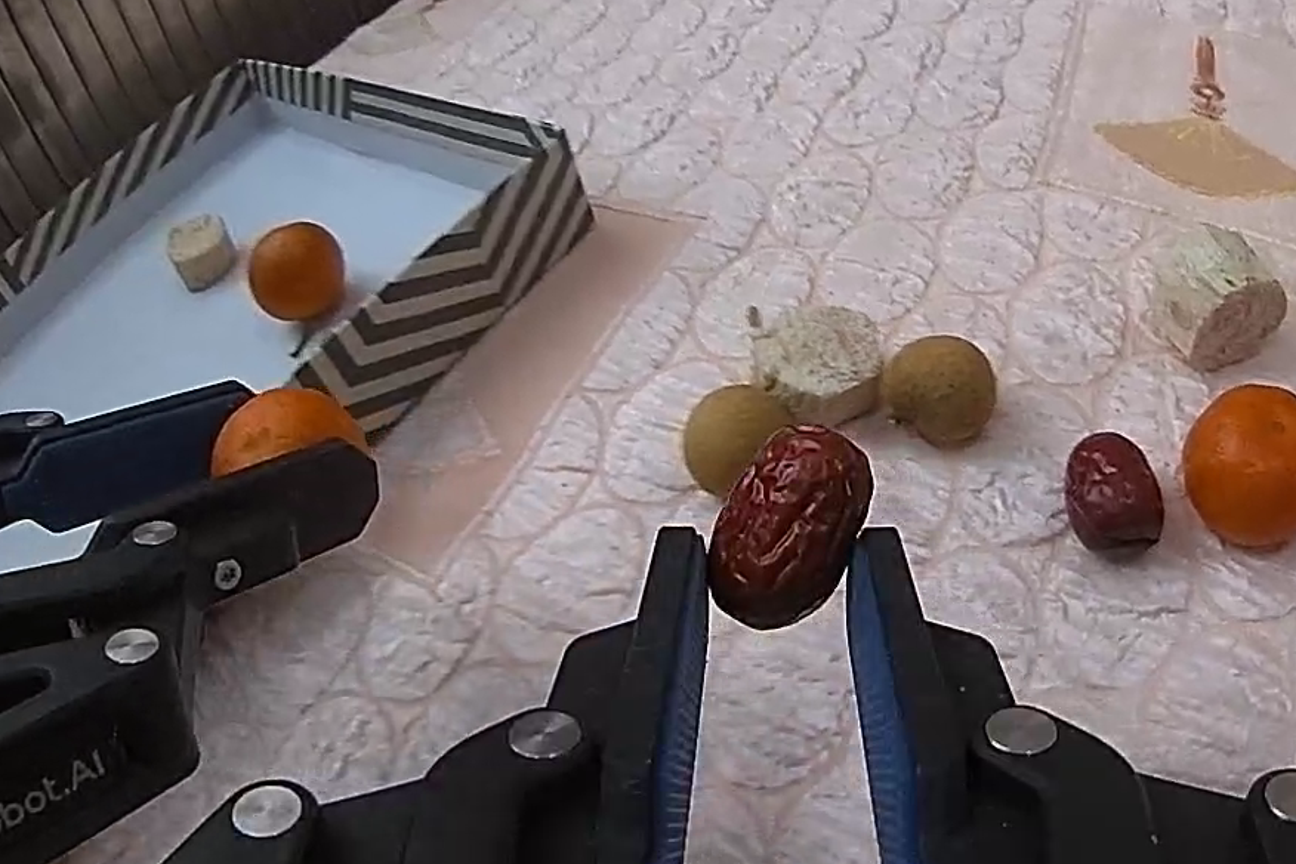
Q: Is a right pan the correct fix for the tangerine at column 1258, row 465 being off-centre?
A: yes
Q: If a person has spotted the red date, is looking leftward in the picture the right advice for finding the tangerine at column 1258, row 465?
A: no
